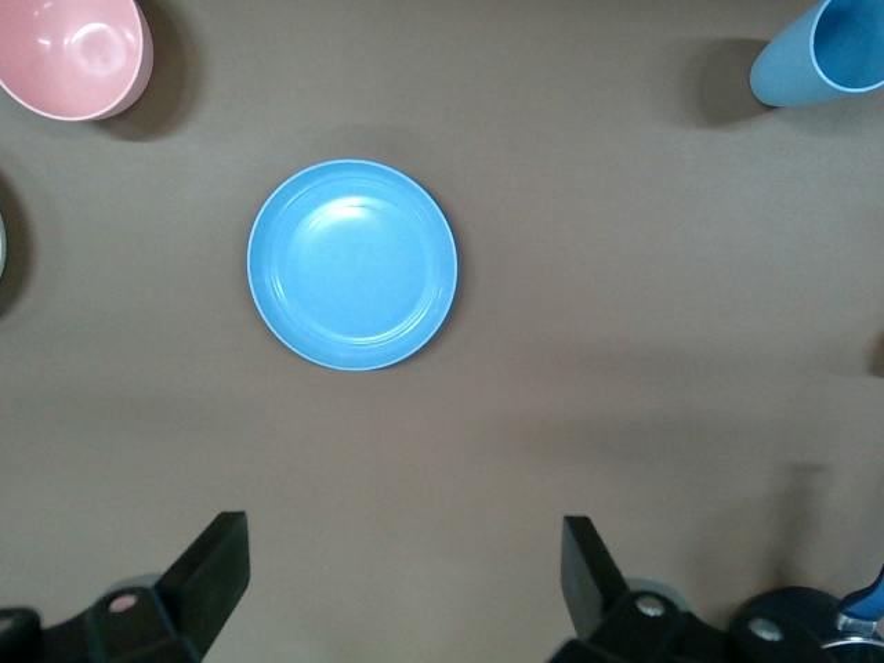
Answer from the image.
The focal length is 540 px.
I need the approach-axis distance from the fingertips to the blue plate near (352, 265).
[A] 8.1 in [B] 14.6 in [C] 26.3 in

B

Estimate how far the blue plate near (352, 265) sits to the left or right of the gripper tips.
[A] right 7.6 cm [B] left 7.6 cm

B

